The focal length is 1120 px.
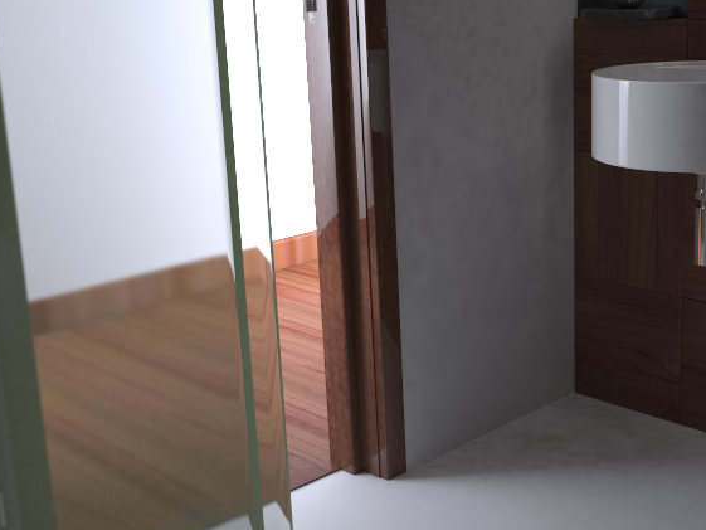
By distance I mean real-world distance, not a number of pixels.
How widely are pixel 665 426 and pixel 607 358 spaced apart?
8.9 inches

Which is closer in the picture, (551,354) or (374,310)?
(374,310)

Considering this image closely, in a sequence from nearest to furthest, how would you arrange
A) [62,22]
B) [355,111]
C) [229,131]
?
[62,22]
[229,131]
[355,111]

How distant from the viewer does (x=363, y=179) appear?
2.30m

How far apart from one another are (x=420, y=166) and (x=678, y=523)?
2.93ft

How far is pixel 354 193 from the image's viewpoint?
2325 mm

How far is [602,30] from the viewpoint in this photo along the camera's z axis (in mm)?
2567

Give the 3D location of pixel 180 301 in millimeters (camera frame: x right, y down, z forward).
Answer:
(-170, 36, 1116)

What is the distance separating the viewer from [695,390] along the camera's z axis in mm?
2588

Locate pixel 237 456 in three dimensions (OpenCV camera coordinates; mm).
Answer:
(-122, 203, 1196)

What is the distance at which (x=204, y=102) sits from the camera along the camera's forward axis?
3.59 ft

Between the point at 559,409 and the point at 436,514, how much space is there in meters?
0.61

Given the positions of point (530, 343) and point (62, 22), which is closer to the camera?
point (62, 22)

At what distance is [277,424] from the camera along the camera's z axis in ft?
4.02

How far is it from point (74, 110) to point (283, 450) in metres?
0.45

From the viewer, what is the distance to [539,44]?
8.38 ft

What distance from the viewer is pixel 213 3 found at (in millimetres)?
1082

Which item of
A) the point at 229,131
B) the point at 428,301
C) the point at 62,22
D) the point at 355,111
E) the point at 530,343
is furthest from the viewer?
the point at 530,343

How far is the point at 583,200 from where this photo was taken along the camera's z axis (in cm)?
271

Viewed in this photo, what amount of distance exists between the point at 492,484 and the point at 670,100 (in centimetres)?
91

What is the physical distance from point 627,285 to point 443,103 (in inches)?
26.7

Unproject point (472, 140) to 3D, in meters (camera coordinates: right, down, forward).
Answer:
(0.27, -0.28, 2.46)

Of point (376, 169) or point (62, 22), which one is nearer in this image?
point (62, 22)
